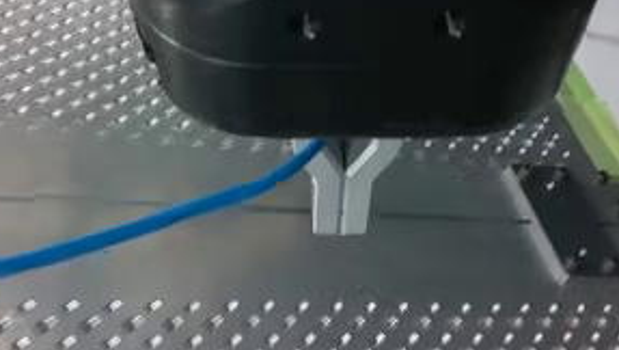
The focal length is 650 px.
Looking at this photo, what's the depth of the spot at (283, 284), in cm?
36.3
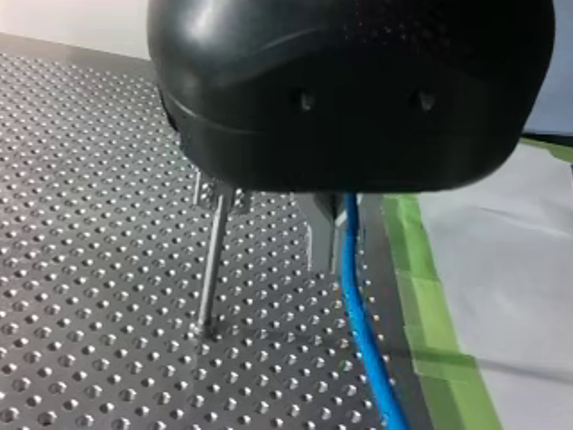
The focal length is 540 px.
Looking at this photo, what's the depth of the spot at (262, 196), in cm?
52.7
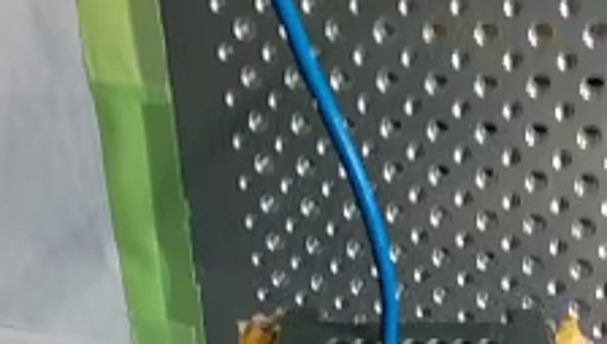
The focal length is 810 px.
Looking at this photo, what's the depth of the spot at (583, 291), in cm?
33.5
